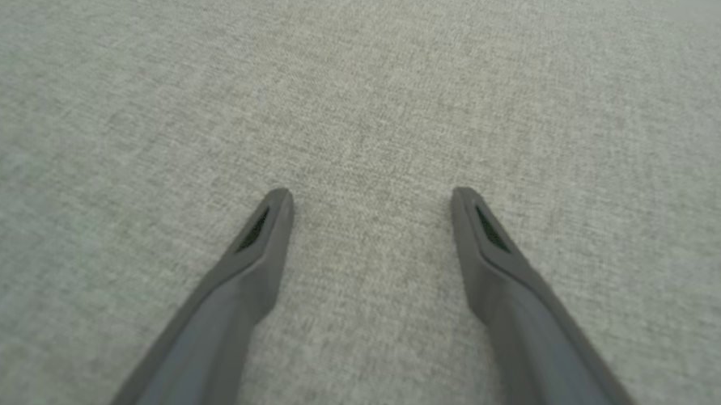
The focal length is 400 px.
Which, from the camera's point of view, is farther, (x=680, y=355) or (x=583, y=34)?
(x=583, y=34)

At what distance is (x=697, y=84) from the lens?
0.14 meters

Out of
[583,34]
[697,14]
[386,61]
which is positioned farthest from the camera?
[697,14]

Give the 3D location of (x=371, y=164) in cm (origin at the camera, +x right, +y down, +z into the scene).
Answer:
(0.3, -1.0, 10.9)

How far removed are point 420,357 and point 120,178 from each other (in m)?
0.08

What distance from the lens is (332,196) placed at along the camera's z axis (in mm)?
102

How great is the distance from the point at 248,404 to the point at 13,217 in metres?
0.07

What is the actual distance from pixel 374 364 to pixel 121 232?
6.2 centimetres

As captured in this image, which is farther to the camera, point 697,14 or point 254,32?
point 697,14

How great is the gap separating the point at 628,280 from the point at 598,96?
68 millimetres

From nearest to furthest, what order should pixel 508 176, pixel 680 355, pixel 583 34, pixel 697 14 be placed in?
pixel 680 355, pixel 508 176, pixel 583 34, pixel 697 14

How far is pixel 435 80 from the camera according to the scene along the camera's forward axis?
5.12 inches

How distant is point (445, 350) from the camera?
8.1 cm

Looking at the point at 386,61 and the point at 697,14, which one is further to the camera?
the point at 697,14

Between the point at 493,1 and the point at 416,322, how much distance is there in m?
0.15

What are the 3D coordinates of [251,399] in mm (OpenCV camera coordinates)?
(-19, 35, 73)

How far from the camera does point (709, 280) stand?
9.3 cm

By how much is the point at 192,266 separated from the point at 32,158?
0.185 feet

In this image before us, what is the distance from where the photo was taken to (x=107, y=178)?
0.10 m

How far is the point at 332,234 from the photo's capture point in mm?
95

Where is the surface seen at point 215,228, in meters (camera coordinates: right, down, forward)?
(-0.033, 0.006, 0.092)

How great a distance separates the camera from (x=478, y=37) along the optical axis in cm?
14.9

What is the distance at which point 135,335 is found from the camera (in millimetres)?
78
